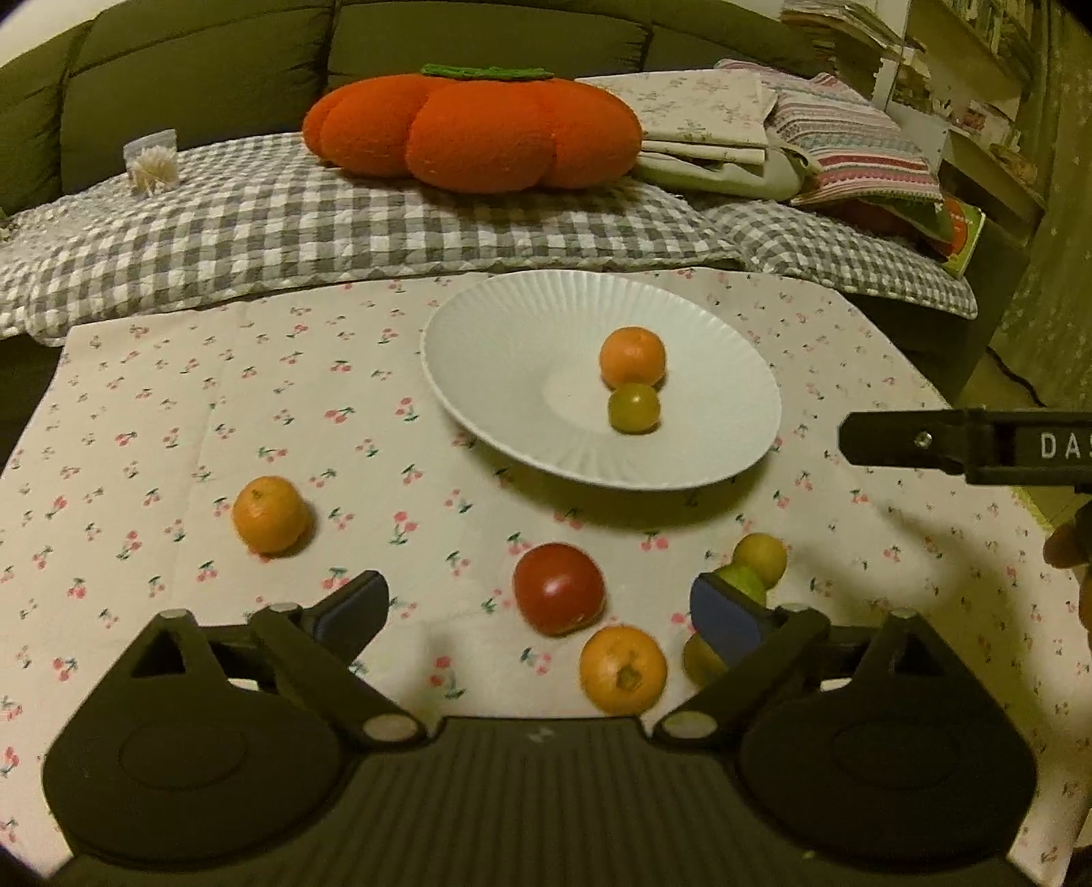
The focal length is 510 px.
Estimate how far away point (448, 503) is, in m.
0.245
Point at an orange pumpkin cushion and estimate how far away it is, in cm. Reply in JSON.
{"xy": [477, 128], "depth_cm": 35.5}
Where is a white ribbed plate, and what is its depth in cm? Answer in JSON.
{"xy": [477, 321], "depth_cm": 31.0}
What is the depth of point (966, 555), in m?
0.252
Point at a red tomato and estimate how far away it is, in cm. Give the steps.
Position in the image: (559, 588)
Endpoints: (543, 544), (575, 630)
Size in pixels = sqrt((575 - 543)^2 + (630 - 544)^2) = 92 px
Physical size ≈ 3.7 cm
Distance from the camera = focal length * physical size / size in pixels = 510 * 3.7 / 92 = 20.5 cm
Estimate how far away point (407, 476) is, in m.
0.256
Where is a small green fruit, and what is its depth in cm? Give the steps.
Position in the image: (635, 407)
Endpoints: (607, 409), (660, 409)
Size in pixels = 660 - 607 = 53 px
Physical size ≈ 2.9 cm
Distance from the camera = focal length * physical size / size in pixels = 510 * 2.9 / 53 = 27.9 cm
